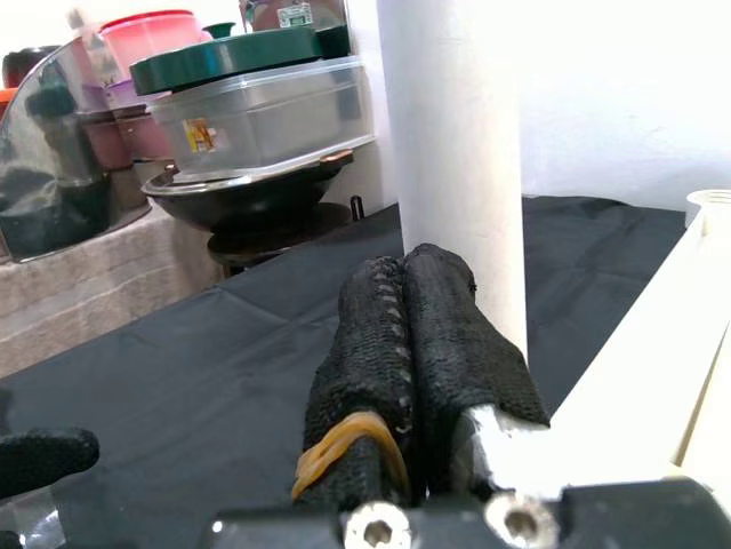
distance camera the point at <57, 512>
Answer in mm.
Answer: 247
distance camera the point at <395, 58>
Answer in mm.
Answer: 120
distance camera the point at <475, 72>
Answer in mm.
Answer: 115
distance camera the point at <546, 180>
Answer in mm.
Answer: 658
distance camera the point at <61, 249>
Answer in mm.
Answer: 880
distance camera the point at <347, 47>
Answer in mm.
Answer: 815
